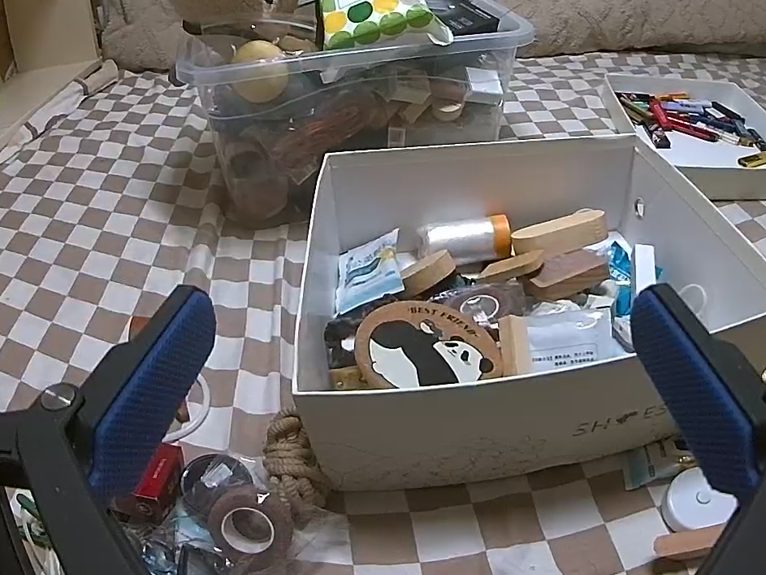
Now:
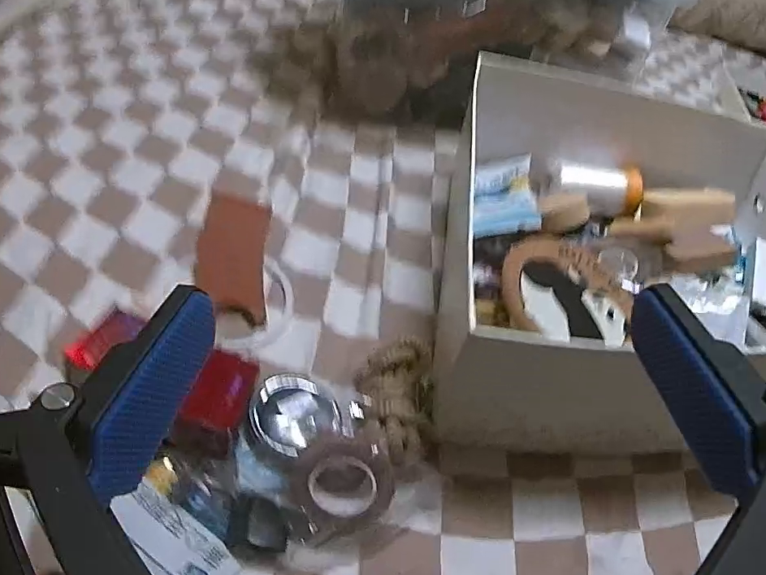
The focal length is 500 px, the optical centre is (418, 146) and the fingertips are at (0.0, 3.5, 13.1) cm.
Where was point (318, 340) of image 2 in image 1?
[231, 422]
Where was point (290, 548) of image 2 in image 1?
out of view
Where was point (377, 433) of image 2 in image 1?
[275, 487]
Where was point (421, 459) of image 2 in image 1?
[320, 505]
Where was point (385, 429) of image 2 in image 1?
[282, 483]
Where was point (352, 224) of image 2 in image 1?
[253, 320]
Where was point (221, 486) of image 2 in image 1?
[160, 541]
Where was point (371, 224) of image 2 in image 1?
[269, 317]
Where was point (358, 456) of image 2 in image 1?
[252, 505]
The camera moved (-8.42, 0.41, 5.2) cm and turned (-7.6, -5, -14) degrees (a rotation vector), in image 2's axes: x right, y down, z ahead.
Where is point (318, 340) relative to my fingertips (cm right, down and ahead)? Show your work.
In image 1: (231, 422)
Lens distortion: too large to triangulate
Depth ≈ 28.4 cm
Right of the camera ≈ -6.1 cm
Down from the camera ≈ 11.8 cm
From the fingertips = (right, down, depth) − fingertips = (-6.1, 11.8, 28.4) − (0.0, 3.5, 13.1) = (-6.1, 8.3, 15.3) cm
Would closing now pinch that exact spot? no
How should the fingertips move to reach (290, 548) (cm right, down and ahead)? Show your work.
In image 1: out of view, so can't triangulate
Depth ≈ 17.4 cm
Right of the camera ≈ -6.1 cm
Down from the camera ≈ 19.1 cm
From the fingertips = (right, down, depth) − fingertips = (-6.1, 19.1, 17.4) − (0.0, 3.5, 13.1) = (-6.1, 15.6, 4.3) cm
Would closing now pinch that exact spot? no
